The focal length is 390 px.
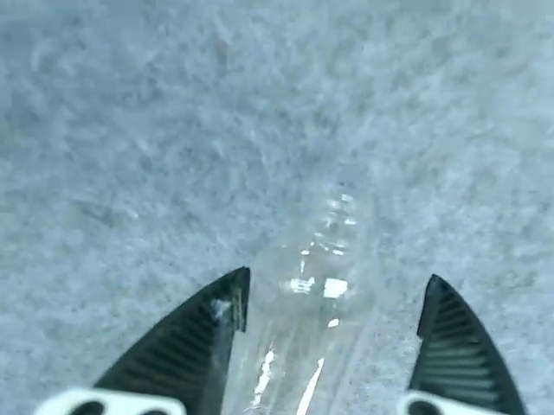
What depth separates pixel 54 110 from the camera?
12.5 cm

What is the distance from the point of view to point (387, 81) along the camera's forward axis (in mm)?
123

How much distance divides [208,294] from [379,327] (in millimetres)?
78

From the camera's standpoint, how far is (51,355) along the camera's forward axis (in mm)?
161

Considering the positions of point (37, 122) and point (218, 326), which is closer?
point (218, 326)

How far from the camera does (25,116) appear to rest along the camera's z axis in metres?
0.126

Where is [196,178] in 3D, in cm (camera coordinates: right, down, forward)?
(-3.1, -1.0, 13.4)

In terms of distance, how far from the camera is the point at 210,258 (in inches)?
5.69

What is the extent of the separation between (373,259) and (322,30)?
81mm

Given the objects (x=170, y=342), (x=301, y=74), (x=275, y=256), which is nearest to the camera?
(x=170, y=342)

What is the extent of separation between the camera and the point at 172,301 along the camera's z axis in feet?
0.496

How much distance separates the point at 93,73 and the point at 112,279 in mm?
74

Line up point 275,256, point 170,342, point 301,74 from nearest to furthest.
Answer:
point 170,342, point 301,74, point 275,256

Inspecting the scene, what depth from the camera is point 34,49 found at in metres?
0.119

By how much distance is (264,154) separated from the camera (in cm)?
13.1

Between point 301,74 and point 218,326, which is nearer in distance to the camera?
point 218,326

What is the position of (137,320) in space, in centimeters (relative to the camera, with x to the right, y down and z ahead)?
(-5.9, 4.4, 15.5)

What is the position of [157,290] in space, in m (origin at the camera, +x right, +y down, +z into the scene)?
(-0.050, 0.031, 0.149)

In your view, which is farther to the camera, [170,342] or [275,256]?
[275,256]

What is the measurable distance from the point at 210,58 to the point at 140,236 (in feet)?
0.220

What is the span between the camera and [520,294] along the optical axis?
0.150 metres

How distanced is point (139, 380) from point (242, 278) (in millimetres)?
45

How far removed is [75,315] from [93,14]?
0.359 feet
